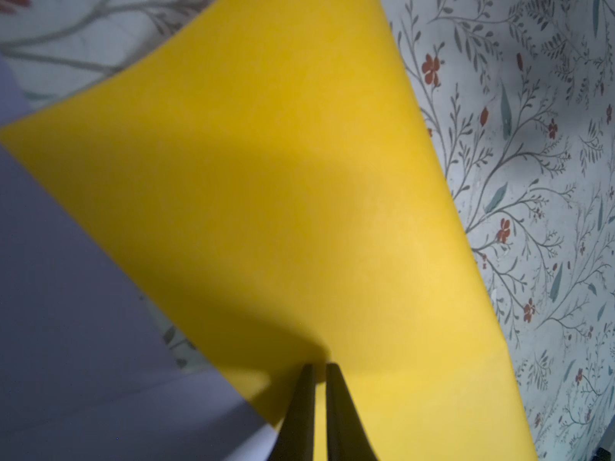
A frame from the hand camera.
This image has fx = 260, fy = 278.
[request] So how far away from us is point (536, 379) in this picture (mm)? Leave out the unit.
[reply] 208
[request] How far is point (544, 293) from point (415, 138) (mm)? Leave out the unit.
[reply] 187
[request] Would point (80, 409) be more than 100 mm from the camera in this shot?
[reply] No.
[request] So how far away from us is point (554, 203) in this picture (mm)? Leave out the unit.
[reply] 194
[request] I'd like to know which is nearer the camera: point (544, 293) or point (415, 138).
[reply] point (415, 138)
